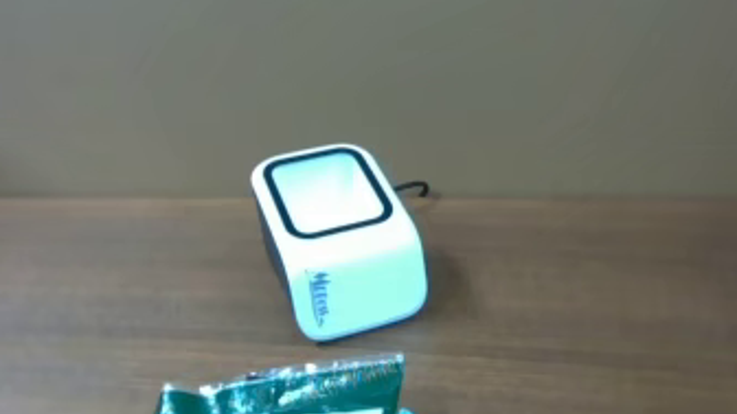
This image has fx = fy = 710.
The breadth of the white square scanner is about 9.2 cm.
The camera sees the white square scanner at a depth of 45.5 cm.
